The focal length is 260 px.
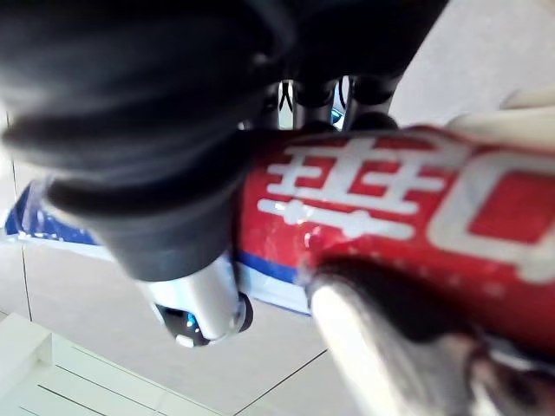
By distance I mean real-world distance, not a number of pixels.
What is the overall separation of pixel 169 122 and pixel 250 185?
0.030m

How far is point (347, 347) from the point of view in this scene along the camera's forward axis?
0.187 ft

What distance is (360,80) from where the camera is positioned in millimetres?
90

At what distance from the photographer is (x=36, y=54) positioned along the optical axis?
38 millimetres

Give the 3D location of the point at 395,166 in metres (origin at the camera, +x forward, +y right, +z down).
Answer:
(0.060, 0.029, -0.011)

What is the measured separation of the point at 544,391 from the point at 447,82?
587 millimetres

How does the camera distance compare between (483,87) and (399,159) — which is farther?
(483,87)

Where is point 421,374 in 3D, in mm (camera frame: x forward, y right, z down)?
(49, 28, 30)

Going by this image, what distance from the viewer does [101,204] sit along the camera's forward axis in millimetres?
56

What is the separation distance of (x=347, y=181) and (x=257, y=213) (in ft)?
0.085

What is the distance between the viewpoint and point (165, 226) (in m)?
0.060

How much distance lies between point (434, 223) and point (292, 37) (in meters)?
0.049

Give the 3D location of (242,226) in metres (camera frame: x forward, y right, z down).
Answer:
(0.078, -0.008, 0.003)

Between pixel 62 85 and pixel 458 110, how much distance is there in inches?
24.90

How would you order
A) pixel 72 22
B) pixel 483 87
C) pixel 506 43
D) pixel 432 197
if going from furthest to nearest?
pixel 483 87
pixel 506 43
pixel 432 197
pixel 72 22

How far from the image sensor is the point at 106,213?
5.6 cm

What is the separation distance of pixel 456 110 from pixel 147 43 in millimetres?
622

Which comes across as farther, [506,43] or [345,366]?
[506,43]

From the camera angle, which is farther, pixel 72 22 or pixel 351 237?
pixel 351 237

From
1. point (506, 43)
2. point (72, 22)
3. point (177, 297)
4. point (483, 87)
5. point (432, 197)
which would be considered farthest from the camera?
point (483, 87)

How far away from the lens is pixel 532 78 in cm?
44.9

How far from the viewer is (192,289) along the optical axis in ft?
0.262

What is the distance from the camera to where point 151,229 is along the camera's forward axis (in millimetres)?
60
